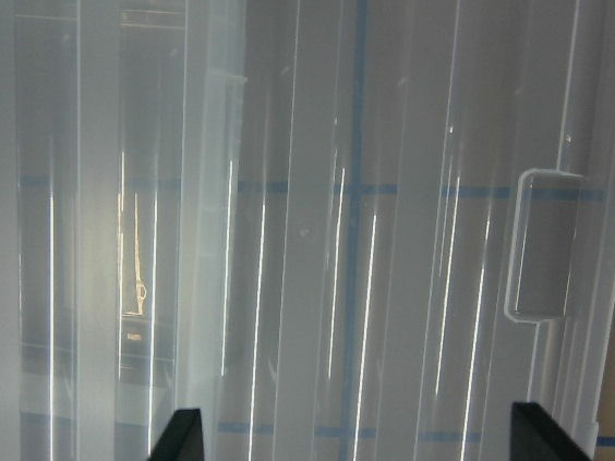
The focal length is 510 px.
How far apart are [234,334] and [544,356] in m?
0.30

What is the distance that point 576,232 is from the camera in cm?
46.0

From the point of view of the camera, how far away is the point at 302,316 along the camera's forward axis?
485mm

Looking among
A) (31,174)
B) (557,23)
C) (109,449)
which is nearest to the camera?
(557,23)

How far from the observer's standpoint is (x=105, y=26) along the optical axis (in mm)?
444

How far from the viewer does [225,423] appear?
50.3cm

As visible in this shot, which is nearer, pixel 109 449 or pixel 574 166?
pixel 574 166

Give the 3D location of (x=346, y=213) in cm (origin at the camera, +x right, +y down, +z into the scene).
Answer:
(3.6, -1.6, 46.9)

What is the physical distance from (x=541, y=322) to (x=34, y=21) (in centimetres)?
53.2

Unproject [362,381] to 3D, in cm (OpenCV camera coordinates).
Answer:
(5.3, 14.7, 49.0)

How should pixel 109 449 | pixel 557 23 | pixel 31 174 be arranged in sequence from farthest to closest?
pixel 109 449
pixel 31 174
pixel 557 23

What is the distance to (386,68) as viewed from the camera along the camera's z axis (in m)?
0.45

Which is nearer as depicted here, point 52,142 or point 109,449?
point 52,142

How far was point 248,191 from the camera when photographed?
47.1cm

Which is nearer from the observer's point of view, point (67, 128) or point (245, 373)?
point (67, 128)

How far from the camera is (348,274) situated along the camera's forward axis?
0.48 m

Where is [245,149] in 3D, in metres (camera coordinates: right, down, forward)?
(-0.056, -0.074, 0.466)

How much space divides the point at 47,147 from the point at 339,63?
27.4cm

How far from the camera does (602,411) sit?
0.48 metres

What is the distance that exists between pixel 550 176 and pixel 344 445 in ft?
1.06

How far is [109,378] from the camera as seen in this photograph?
1.603 ft

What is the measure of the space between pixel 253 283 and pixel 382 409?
0.18 m

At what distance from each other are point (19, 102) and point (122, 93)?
96 millimetres
